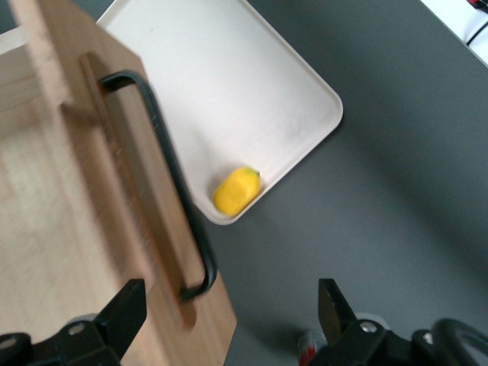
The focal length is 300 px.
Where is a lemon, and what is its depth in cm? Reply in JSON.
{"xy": [236, 192], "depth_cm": 42.2}
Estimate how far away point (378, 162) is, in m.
0.432
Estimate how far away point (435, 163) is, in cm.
42.0
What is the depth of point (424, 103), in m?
0.415
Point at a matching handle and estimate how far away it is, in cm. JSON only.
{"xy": [120, 79], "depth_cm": 19.6}
